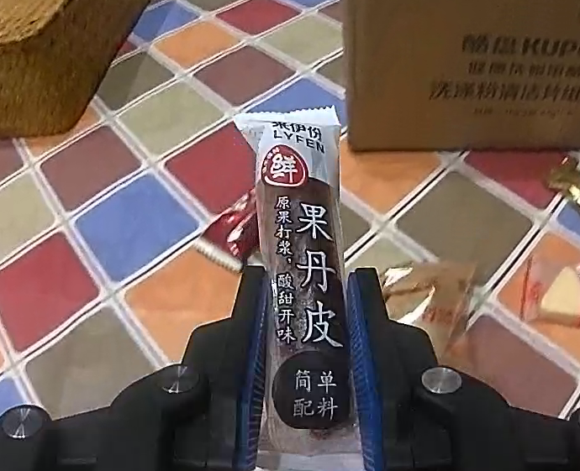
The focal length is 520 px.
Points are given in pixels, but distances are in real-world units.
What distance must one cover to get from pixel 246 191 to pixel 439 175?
0.420ft

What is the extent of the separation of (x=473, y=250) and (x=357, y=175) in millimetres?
93

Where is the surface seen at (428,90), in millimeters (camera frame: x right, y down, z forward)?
(85, -88, 301)

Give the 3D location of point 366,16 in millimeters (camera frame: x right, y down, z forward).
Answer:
(42, -119, 262)

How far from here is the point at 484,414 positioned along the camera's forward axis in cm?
7.0

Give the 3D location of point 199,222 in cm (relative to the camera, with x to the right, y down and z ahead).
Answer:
(-5.7, -0.7, 32.6)

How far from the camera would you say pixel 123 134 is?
0.386 meters

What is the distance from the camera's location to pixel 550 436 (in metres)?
0.070

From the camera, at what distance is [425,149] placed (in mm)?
347

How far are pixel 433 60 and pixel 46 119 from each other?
300mm

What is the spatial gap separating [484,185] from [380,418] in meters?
0.279

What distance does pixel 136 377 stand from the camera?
26.2cm

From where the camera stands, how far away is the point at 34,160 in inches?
14.79

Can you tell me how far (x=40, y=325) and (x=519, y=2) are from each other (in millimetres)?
334

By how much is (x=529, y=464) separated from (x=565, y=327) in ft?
0.732

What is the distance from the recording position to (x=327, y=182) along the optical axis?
0.444 feet

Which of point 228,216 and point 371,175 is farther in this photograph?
point 371,175

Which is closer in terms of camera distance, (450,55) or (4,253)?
(450,55)

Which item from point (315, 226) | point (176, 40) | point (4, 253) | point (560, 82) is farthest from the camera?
point (176, 40)

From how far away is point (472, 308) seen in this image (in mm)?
271

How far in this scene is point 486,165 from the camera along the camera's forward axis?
1.099ft

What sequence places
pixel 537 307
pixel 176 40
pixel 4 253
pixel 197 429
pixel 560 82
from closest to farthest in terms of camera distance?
1. pixel 197 429
2. pixel 537 307
3. pixel 560 82
4. pixel 4 253
5. pixel 176 40

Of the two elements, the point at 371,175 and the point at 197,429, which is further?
the point at 371,175
